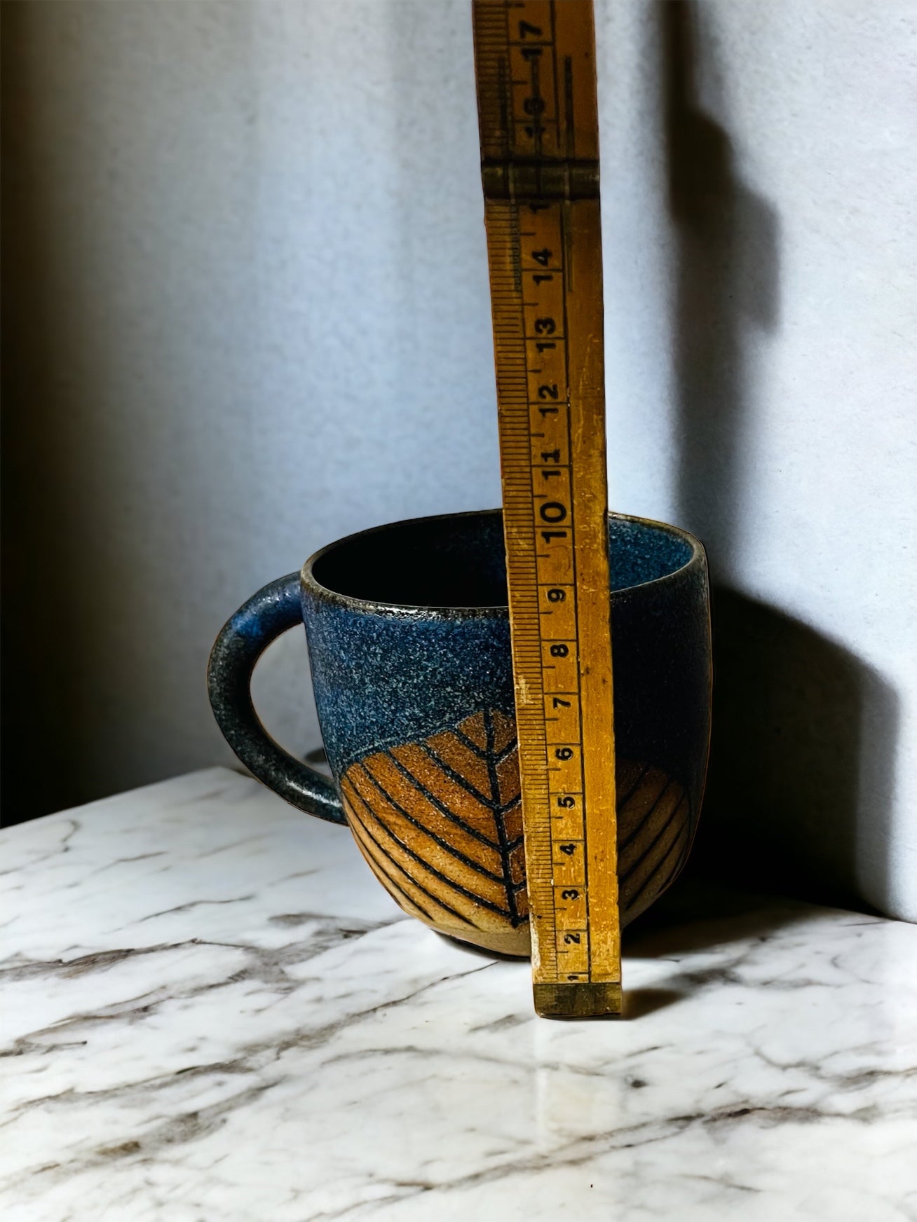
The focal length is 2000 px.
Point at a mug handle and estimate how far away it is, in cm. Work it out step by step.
Position in the image: (241, 708)
Edges: (243, 602), (297, 808)
Apparent size = sqrt((297 - 243)^2 + (808 - 602)^2) = 213 px
Actual size ≈ 4.8 cm
Distance = focal length * actual size / apparent size = 2000 * 4.8 / 213 = 45.1 cm
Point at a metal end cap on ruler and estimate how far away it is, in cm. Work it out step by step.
Position in the image: (578, 1000)
Edges: (534, 1001), (622, 998)
Apparent size = sqrt((622 - 534)^2 + (1001 - 998)^2) = 88 px
Actual size ≈ 1.8 cm
Distance = focal length * actual size / apparent size = 2000 * 1.8 / 88 = 40.9 cm
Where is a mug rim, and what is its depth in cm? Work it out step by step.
Position in the image: (494, 609)
Edges: (300, 583), (703, 550)
Apparent size = sqrt((703 - 300)^2 + (583 - 550)^2) = 404 px
Actual size ≈ 8.2 cm
Distance = focal length * actual size / apparent size = 2000 * 8.2 / 404 = 40.6 cm
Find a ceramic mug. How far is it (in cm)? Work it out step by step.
Position in the image: (463, 711)
Edges: (209, 678), (708, 737)
Apparent size = sqrt((708 - 209)^2 + (737 - 678)^2) = 502 px
Actual size ≈ 10.4 cm
Distance = focal length * actual size / apparent size = 2000 * 10.4 / 502 = 41.4 cm
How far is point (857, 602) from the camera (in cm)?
44.0
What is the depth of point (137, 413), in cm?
59.6
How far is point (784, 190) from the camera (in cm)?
43.1
